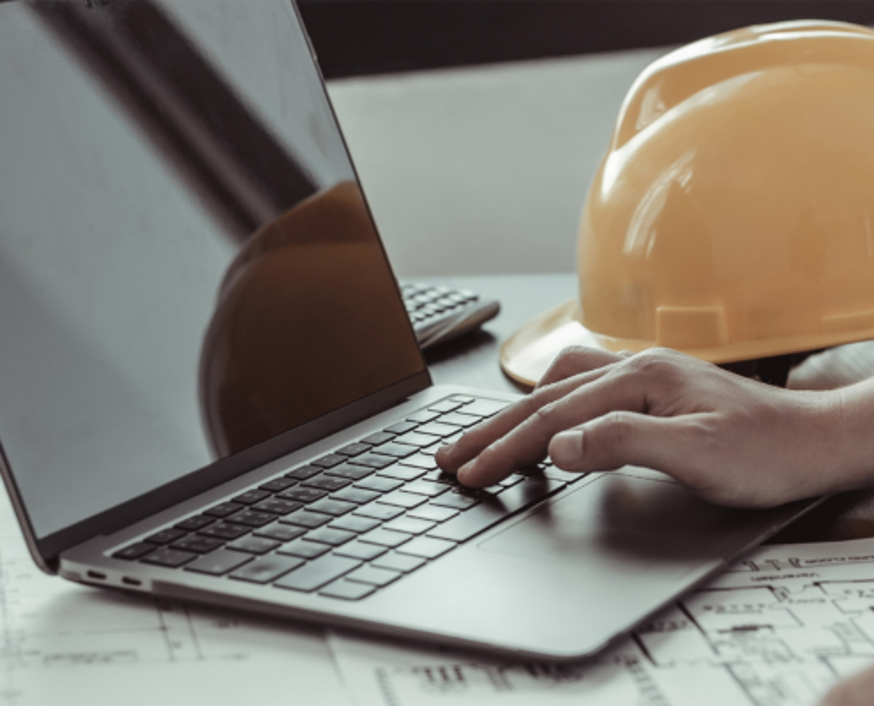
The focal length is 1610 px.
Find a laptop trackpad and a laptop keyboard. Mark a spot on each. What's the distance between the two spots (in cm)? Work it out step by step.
Laptop trackpad: at (629, 526), depth: about 64.8 cm
Laptop keyboard: at (350, 512), depth: about 66.6 cm
Gap in the image plane: about 11.4 cm
Depth gap = 66.6 - 64.8 = 1.8 cm
Distance = sqrt(gap in the image plane^2 + depth gap^2) = sqrt(11.4^2 + 1.8^2) = 11.5 cm
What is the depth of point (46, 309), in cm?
66.4
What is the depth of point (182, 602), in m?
0.624
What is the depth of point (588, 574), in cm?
60.5
